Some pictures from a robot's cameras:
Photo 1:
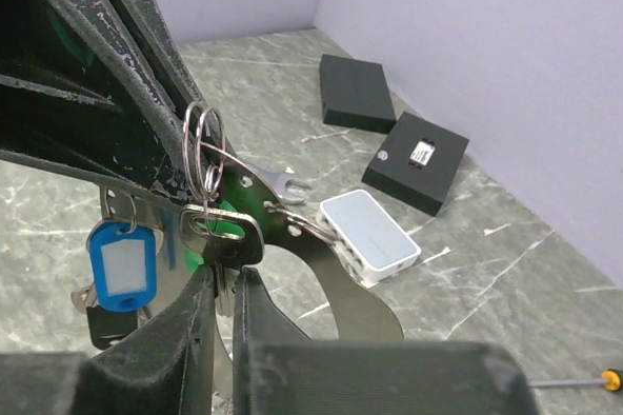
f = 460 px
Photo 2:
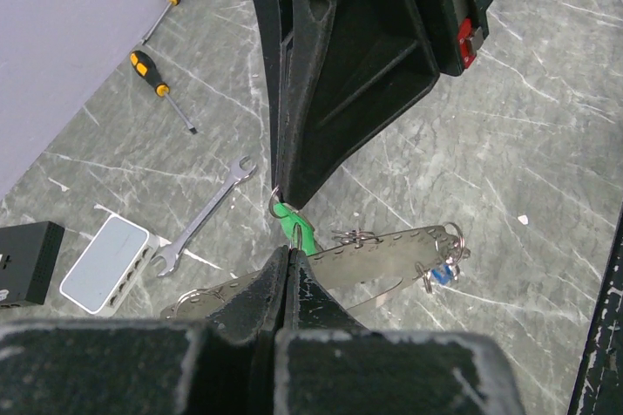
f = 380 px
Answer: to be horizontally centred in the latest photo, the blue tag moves left.
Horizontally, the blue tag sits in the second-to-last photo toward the left.
